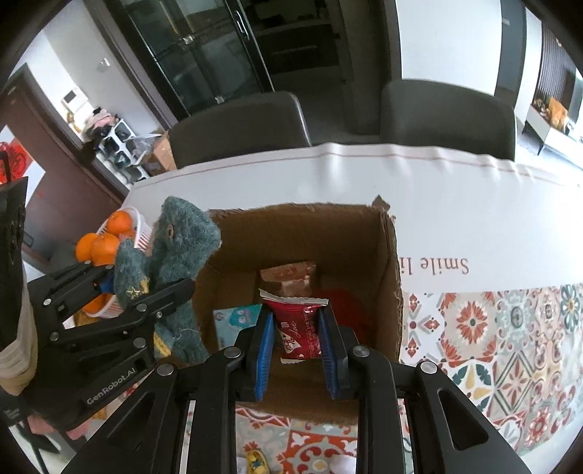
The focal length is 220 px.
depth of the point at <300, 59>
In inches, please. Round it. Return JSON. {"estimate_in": 82}
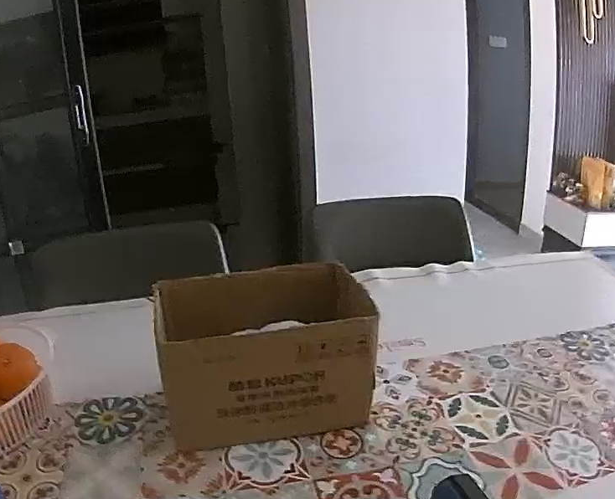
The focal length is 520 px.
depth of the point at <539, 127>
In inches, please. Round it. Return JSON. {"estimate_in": 116}
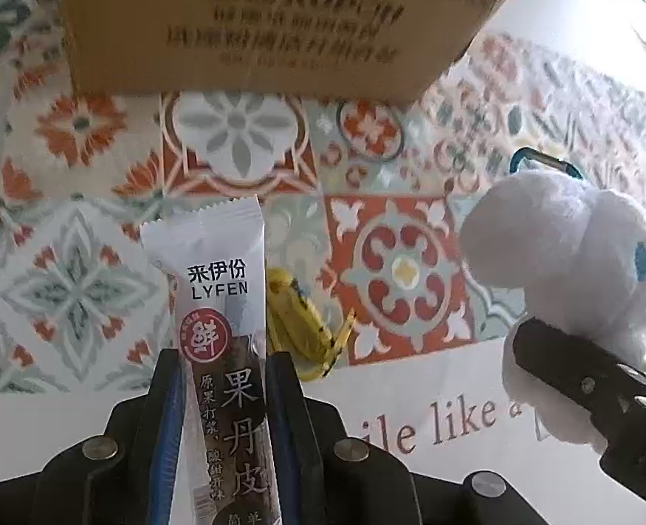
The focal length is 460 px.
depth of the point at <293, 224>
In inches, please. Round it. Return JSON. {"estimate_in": 10}
